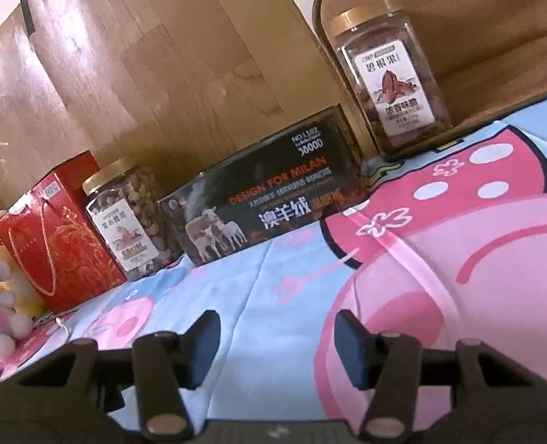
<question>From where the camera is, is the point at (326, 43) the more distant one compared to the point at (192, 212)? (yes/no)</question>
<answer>yes</answer>
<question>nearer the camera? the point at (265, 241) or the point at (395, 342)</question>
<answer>point at (395, 342)</answer>
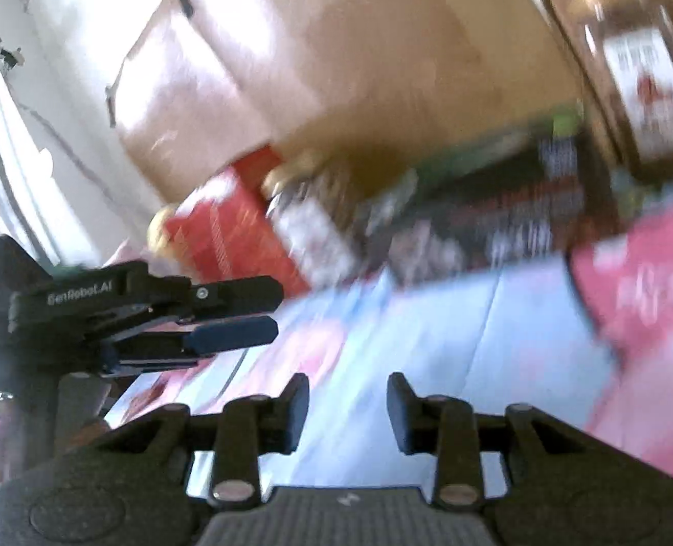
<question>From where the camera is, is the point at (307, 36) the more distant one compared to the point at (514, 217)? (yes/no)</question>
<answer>yes</answer>
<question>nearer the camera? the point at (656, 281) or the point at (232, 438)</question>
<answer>point at (232, 438)</answer>
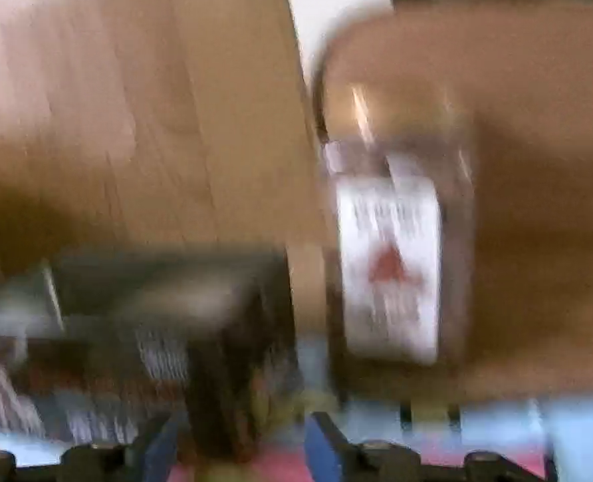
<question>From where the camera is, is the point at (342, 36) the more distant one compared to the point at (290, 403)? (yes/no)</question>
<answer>yes</answer>
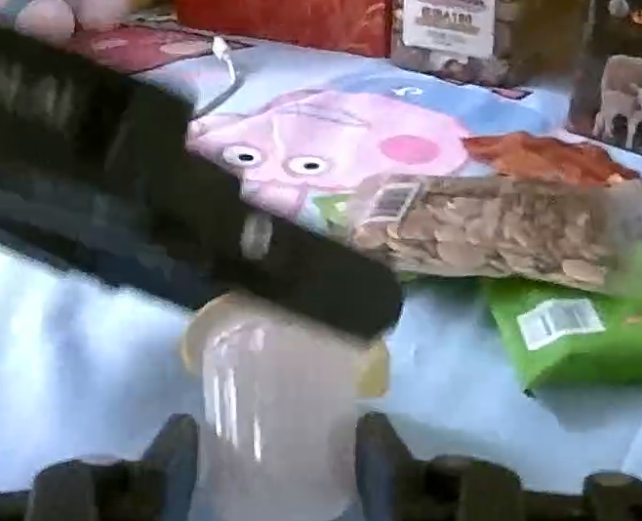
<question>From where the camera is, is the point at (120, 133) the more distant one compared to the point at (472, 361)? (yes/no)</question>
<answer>no</answer>
